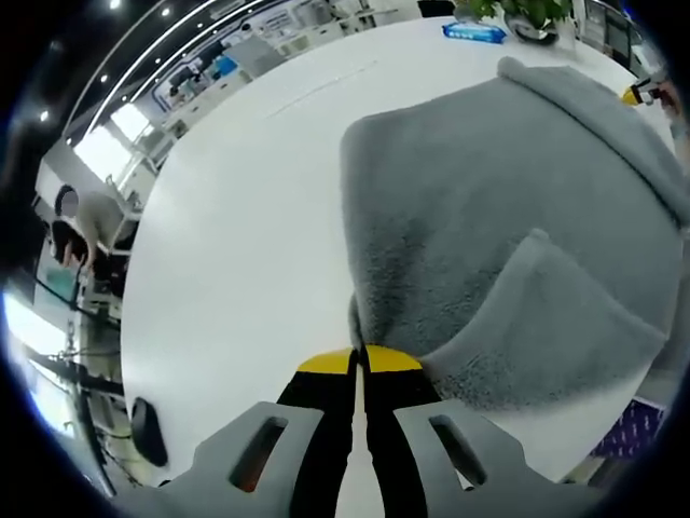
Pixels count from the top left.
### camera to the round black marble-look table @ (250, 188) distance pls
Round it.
not in frame

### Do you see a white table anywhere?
yes

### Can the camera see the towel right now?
yes

